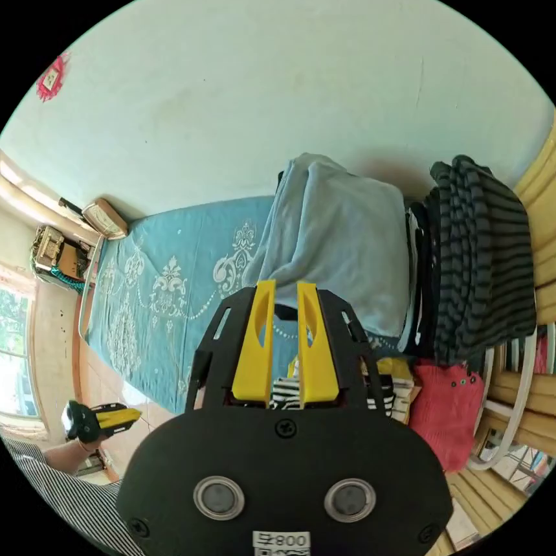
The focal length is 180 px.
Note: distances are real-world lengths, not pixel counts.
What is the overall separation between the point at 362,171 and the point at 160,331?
1.35 metres

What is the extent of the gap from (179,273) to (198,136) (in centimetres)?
73.3

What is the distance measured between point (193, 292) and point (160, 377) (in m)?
0.54

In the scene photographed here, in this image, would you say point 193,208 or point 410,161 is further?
point 193,208

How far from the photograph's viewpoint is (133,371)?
890mm

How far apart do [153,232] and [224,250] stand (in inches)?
29.20

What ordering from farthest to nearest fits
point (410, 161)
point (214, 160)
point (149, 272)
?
1. point (149, 272)
2. point (214, 160)
3. point (410, 161)

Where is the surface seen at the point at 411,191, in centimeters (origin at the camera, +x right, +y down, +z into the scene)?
(66.8, -45.4, 71.1)

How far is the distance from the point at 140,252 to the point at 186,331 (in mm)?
810

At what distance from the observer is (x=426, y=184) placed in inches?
24.87

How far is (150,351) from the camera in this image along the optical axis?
0.90 m

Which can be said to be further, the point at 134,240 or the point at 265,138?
the point at 134,240

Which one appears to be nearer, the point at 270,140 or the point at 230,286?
the point at 270,140

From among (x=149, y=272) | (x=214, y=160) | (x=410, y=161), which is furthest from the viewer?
(x=149, y=272)

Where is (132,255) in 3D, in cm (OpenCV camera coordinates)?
(-117.8, -19.9, 120.6)

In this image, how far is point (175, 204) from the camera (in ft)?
3.79

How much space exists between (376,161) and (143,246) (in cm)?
157.7

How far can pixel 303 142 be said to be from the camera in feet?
2.09

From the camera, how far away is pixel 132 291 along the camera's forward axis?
1082 mm

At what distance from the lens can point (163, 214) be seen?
121.8cm

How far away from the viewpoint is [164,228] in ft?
3.81

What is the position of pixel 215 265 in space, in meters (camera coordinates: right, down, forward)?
(-0.334, -0.067, 0.938)

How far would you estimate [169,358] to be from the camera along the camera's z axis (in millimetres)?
847
